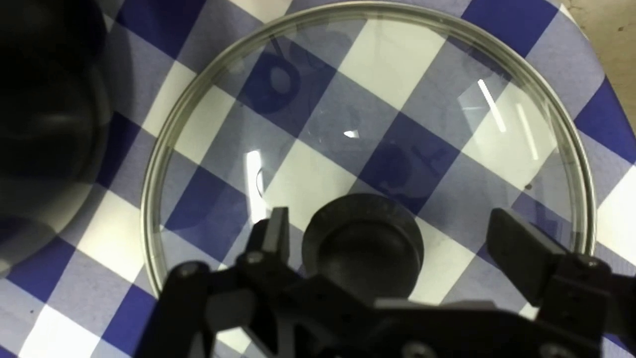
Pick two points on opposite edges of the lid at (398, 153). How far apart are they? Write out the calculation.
Physical span ≈ 23.7 cm
Endpoints: (157, 139), (587, 165)
Span in the image = sqrt((587 - 157)^2 + (165 - 139)^2) = 431 px
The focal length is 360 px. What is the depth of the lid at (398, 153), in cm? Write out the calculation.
Distance = focal length * physical span / span in the image = 360 * 23.7 / 431 = 19.8 cm
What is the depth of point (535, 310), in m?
0.212
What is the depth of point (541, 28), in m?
0.191
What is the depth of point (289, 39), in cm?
19.9
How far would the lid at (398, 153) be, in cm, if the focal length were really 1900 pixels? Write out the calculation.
Distance = focal length * physical span / span in the image = 1900 * 23.7 / 431 = 104.5 cm
